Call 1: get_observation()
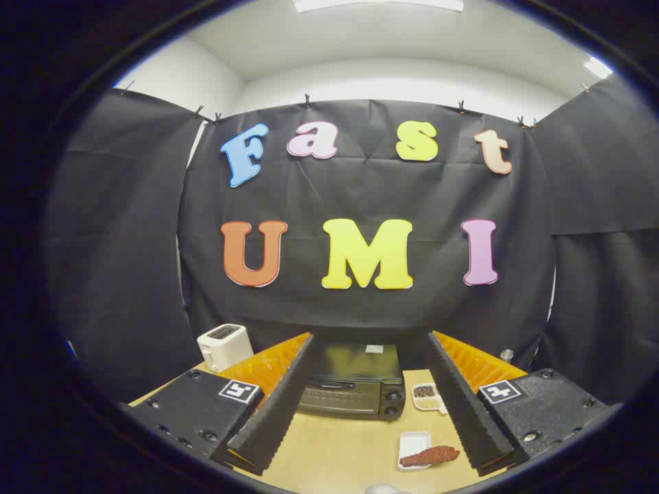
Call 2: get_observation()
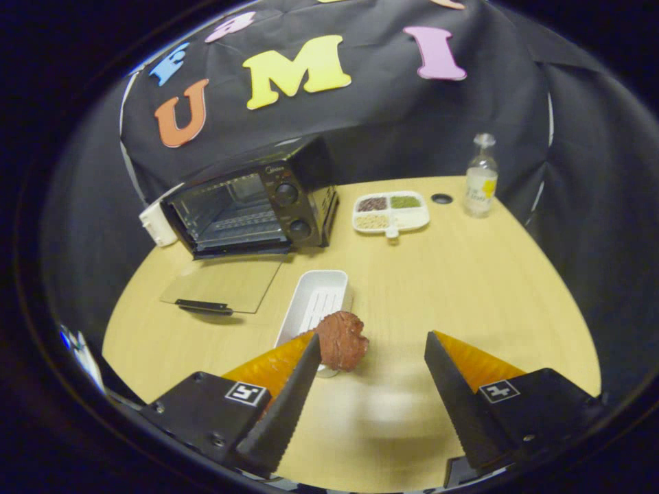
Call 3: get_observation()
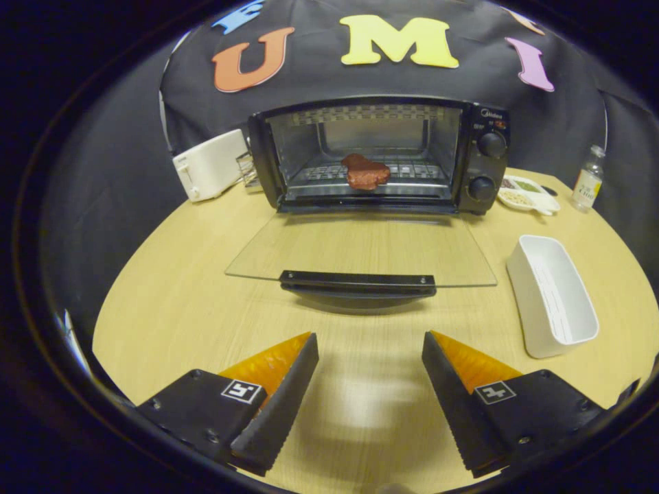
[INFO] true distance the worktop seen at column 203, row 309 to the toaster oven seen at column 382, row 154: 44.5 cm.
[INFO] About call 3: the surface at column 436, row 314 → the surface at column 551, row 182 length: 61.2 cm.
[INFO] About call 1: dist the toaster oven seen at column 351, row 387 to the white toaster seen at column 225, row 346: 46.7 cm.
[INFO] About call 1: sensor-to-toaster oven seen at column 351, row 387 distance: 38.8 cm.
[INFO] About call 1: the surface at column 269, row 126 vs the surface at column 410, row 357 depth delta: 22.8 cm.
